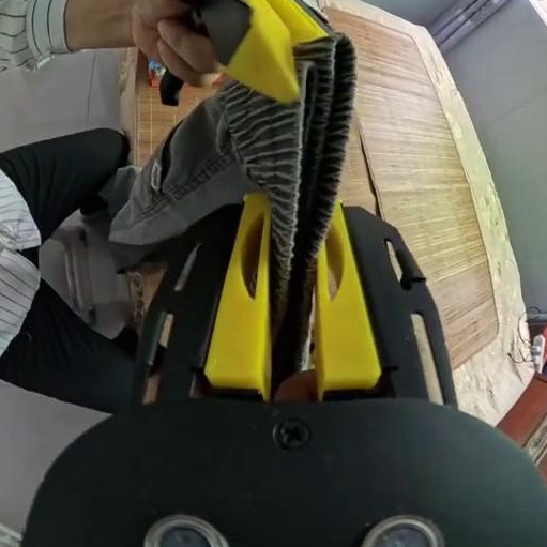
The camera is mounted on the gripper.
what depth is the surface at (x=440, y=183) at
113.8 centimetres
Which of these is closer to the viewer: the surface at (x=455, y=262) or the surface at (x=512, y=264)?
the surface at (x=455, y=262)
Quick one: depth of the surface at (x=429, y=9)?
157.9 centimetres
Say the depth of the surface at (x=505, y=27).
125.7 centimetres
